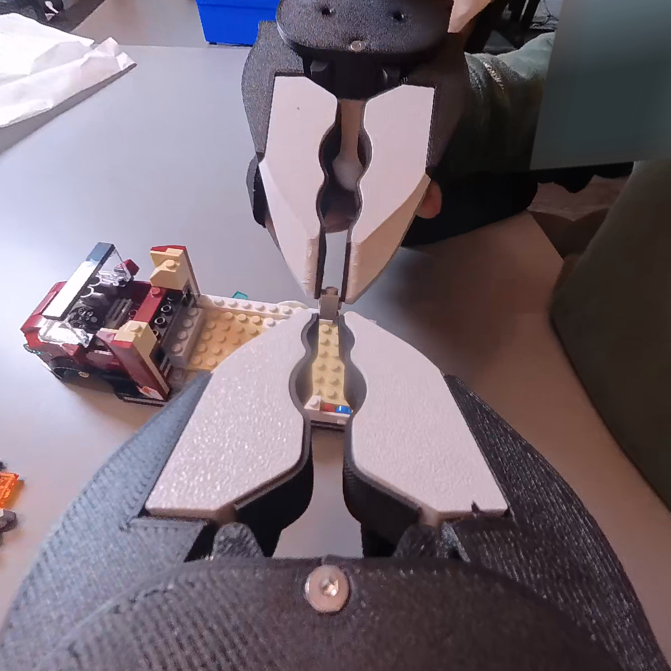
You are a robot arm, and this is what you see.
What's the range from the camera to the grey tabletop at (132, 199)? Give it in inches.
About 11.9 in.
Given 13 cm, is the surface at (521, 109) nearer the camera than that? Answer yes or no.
No.
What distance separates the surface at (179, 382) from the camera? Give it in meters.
About 0.188 m.
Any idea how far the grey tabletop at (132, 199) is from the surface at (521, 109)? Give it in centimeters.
About 31.6 cm.
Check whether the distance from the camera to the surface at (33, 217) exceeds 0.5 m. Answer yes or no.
No.
